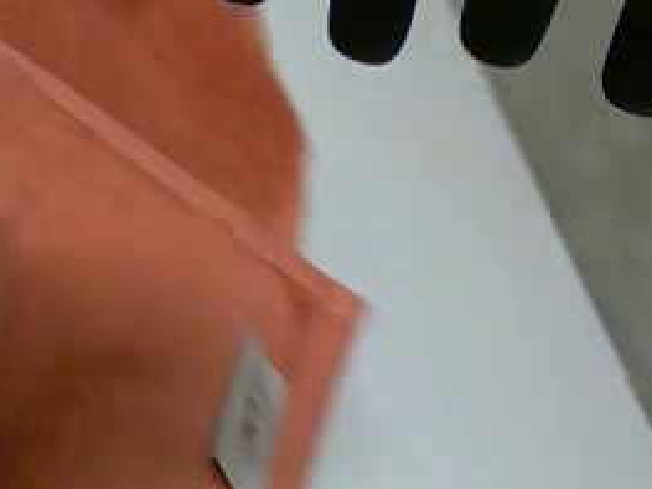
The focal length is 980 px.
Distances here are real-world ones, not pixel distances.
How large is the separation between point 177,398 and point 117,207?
0.218 feet

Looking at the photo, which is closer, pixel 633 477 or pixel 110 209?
pixel 110 209

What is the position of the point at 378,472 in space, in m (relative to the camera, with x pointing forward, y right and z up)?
(0.369, 0.019, -0.087)

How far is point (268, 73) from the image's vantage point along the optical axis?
0.403 metres

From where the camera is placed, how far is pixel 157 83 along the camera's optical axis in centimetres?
36.2

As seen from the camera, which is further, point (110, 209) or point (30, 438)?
point (110, 209)

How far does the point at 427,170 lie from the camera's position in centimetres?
54.2

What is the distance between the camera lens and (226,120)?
379 millimetres

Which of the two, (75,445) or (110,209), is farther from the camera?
(110,209)

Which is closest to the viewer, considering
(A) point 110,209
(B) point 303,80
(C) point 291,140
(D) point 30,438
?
(D) point 30,438

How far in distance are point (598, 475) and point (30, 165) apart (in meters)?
0.354

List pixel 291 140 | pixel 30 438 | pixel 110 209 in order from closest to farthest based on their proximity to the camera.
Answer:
pixel 30 438 < pixel 110 209 < pixel 291 140

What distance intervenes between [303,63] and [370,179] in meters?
0.066

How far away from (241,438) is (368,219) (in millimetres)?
189

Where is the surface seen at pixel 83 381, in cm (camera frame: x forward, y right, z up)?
(26.1, -6.7, -3.7)

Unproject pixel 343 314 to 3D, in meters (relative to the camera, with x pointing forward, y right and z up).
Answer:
(0.354, 0.006, -0.025)

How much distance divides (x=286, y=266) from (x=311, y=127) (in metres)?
0.129

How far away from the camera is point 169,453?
27.0 cm

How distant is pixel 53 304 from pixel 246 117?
0.143 metres

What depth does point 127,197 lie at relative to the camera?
1.028 feet

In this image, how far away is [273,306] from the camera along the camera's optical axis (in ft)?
1.103

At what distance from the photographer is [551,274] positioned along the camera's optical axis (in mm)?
607

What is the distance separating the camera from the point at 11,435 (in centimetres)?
23.7
